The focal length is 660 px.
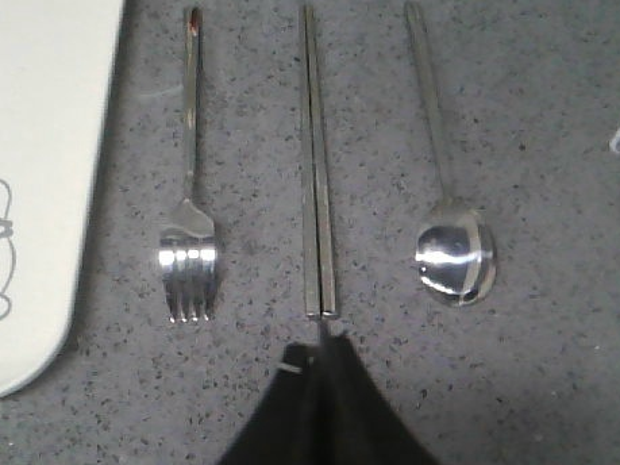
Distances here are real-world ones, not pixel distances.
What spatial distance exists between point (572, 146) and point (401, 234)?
4.08 inches

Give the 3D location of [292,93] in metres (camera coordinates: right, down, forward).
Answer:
(-0.009, -0.073, 0.348)

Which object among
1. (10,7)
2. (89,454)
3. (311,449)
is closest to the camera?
(311,449)

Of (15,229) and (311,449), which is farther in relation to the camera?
(15,229)

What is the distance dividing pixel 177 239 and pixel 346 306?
0.08 m

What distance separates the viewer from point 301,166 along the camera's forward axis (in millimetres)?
326

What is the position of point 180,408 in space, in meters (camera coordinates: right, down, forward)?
(-0.052, 0.071, 0.272)

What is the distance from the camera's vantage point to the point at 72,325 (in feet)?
0.94

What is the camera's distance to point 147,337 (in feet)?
0.94

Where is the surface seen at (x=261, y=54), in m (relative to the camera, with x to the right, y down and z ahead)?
(-0.026, -0.097, 0.359)

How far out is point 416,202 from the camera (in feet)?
1.05

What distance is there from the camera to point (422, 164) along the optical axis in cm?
33.0

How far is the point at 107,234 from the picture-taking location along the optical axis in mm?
306

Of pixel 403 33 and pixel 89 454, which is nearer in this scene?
pixel 89 454

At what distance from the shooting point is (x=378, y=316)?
29.3cm

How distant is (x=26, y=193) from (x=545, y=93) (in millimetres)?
267

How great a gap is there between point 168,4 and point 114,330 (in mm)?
192

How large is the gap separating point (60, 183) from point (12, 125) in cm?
4.4

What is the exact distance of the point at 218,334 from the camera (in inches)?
11.30

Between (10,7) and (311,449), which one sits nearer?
(311,449)

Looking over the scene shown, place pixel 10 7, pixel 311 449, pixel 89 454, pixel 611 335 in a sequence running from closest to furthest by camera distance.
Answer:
pixel 311 449 < pixel 89 454 < pixel 611 335 < pixel 10 7

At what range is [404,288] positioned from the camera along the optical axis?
0.30m

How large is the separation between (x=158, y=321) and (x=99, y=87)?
0.436 feet
